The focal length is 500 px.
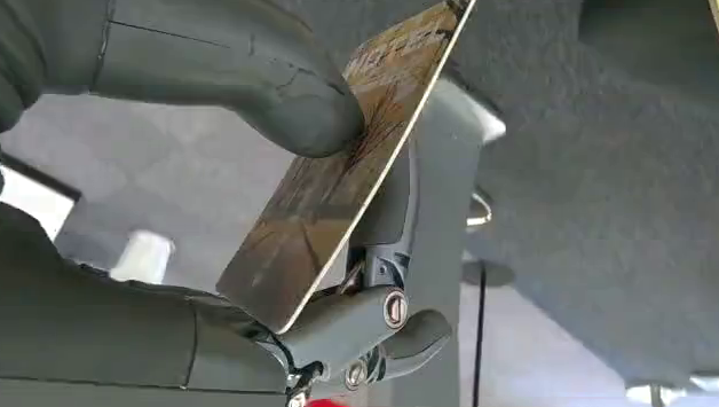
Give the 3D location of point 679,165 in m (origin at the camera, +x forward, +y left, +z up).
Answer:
(1.517, -0.962, 0.114)

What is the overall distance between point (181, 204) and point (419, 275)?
58.91 inches

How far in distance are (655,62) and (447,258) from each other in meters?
0.72

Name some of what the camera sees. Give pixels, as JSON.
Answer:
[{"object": "card", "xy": [347, 165]}]

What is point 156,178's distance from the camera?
6.928 ft

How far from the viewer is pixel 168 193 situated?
2213mm

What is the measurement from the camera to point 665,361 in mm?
2878

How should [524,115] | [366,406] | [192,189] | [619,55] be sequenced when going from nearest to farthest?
[619,55]
[366,406]
[524,115]
[192,189]

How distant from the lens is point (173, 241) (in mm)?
2658

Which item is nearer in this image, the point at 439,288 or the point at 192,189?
the point at 439,288

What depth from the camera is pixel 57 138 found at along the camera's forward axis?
1.98 meters

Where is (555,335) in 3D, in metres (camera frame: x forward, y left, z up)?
(2.832, -1.102, -0.741)

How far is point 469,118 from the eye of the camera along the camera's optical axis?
1.43 meters

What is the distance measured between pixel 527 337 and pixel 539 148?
5.752ft

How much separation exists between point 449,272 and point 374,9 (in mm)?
667

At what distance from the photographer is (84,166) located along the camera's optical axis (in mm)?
2152

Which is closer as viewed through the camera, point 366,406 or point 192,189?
point 366,406

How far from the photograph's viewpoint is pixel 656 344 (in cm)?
269.4
